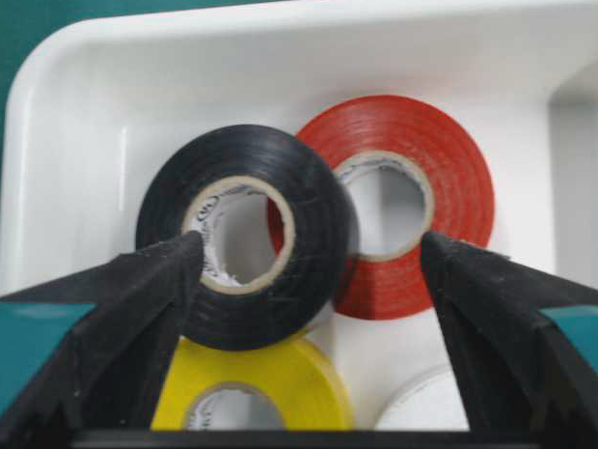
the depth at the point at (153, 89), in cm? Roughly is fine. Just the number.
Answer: 23
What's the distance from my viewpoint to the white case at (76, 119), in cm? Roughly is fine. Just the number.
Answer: 24
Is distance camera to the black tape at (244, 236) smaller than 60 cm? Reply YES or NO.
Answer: YES
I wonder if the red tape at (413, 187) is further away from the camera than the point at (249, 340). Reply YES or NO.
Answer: YES
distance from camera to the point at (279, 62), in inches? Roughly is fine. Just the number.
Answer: 8
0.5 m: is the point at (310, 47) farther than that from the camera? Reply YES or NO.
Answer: NO
